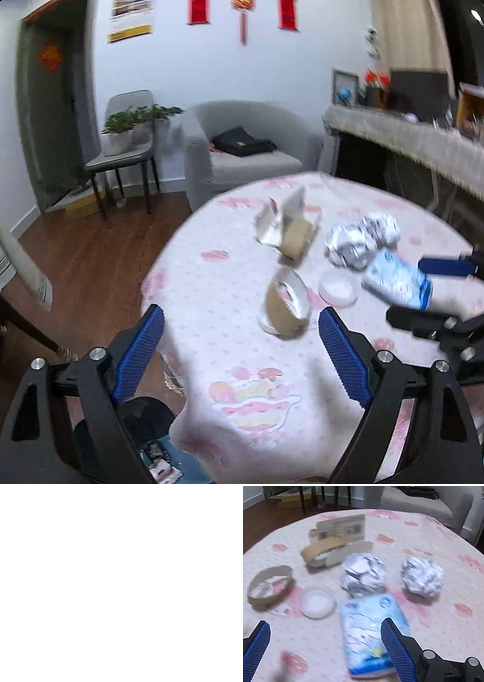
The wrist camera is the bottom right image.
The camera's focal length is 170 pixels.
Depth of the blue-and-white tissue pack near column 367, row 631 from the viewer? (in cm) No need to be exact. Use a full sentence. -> The range from the camera to the blue-and-white tissue pack near column 367, row 631 is 15 cm.
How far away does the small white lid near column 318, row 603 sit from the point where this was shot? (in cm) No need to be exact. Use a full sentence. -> The camera's distance to the small white lid near column 318, row 603 comes out to 18 cm.
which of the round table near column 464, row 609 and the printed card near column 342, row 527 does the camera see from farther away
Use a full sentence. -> Comparing the printed card near column 342, row 527 and the round table near column 464, row 609, the more distant object is the printed card.
